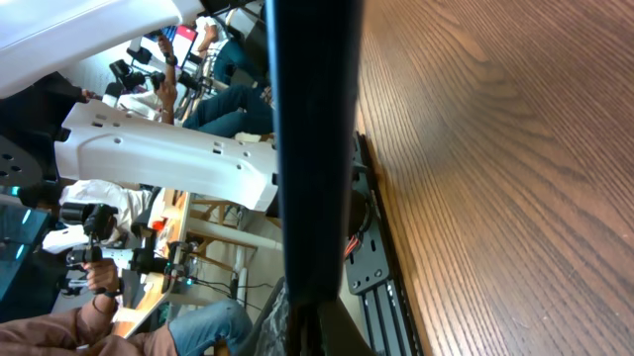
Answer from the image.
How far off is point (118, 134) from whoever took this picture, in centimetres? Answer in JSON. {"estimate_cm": 28.8}
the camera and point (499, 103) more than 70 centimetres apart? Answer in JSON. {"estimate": false}
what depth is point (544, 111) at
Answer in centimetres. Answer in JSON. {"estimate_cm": 30.9}
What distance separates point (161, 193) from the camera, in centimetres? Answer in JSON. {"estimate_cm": 205.4}
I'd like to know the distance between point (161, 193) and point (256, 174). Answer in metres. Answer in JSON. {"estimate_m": 1.957}
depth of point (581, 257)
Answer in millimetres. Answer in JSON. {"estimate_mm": 247}
